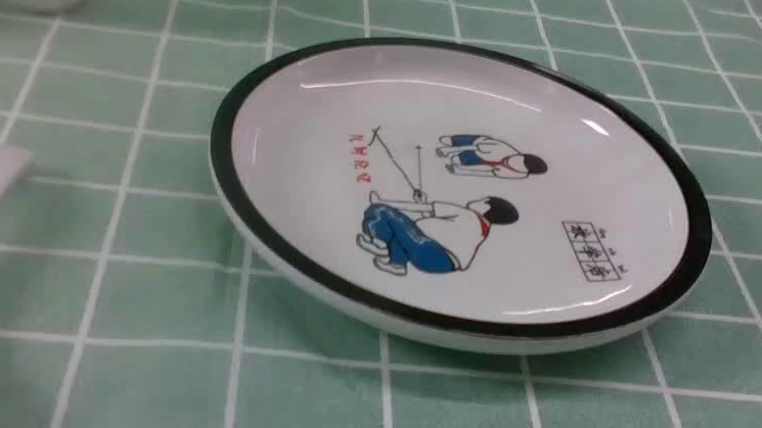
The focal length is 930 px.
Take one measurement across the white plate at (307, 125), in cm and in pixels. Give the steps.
Real size ~ 18.9 cm
Edges: (209, 139), (708, 255)
Apparent size = sqrt((708 - 209)**2 + (255 - 139)**2) = 512 px
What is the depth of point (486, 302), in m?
0.33
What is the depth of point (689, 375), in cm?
32.7
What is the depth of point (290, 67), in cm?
38.8
